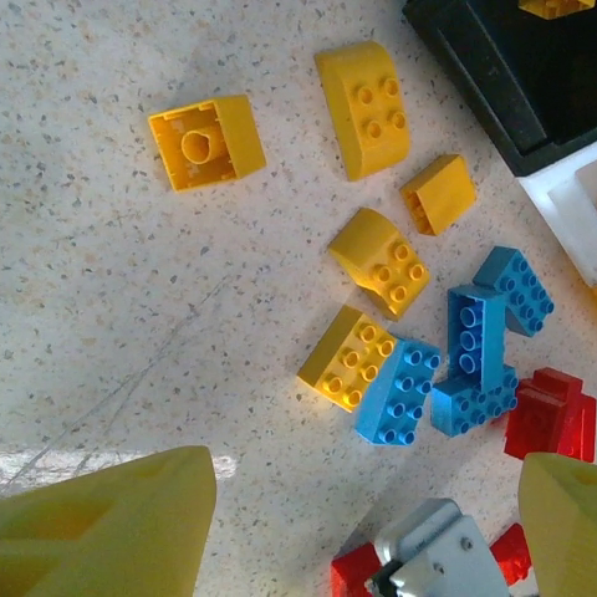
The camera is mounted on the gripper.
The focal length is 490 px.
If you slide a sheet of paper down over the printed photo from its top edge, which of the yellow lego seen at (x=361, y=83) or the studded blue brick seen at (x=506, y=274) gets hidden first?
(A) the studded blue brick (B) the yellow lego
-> (B) the yellow lego
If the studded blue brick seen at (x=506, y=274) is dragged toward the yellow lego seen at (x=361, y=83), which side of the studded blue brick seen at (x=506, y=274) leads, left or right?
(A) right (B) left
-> (B) left
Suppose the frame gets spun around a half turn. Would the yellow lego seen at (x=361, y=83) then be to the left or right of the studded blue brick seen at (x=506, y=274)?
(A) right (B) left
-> (A) right
